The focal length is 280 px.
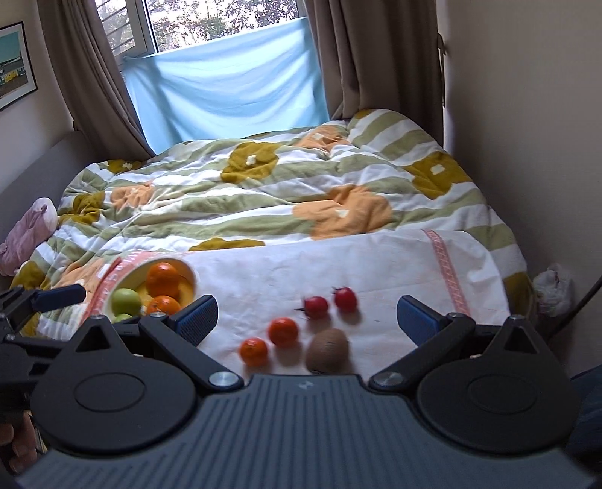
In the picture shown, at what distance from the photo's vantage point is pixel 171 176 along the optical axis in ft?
3.779

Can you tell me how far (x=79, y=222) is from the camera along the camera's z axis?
92.5 centimetres

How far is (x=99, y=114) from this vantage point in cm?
123.2

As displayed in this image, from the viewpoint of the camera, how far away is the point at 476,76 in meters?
0.850

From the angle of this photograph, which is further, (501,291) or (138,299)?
(138,299)

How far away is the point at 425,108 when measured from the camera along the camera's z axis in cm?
126.7

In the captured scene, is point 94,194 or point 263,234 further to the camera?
point 94,194

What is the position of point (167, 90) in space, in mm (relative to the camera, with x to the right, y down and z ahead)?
(-818, -842, 1376)

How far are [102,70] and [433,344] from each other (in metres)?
1.798

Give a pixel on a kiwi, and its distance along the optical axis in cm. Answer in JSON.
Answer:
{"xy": [326, 350], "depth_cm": 28.7}

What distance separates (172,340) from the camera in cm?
7.2

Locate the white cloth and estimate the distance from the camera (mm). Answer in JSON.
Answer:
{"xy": [376, 263], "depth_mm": 418}

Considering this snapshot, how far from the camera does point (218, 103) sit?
1.454m

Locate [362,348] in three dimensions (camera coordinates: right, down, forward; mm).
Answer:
(70, 144, 318)

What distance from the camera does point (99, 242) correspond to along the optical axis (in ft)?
3.003

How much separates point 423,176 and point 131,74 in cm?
169.0

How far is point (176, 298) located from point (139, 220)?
2.343 feet

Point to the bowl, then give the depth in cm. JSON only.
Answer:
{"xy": [188, 277], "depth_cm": 43.2}

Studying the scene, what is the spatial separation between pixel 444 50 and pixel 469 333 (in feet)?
4.773

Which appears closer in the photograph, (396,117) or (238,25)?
(396,117)
